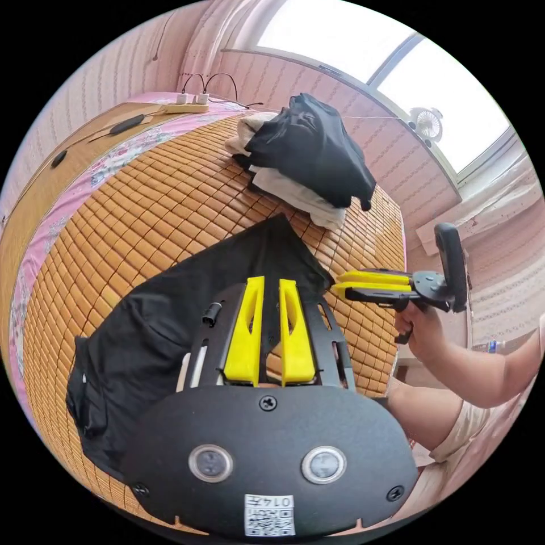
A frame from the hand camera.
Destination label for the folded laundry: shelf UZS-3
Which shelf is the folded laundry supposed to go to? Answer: The folded laundry should go to shelf UZS-3.
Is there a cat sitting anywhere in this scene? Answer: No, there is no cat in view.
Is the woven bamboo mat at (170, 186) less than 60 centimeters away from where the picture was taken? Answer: yes
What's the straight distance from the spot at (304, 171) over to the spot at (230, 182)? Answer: roughly 16.0 centimeters
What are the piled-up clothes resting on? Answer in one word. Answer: Mat
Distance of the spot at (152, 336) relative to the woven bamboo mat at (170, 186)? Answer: roughly 28.6 centimeters
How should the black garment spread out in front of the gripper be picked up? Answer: Pinch a loose edge of the fabric gently between the jaws and lift it slowly so it doesn't snag.
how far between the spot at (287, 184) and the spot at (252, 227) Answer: roughly 11.4 centimeters
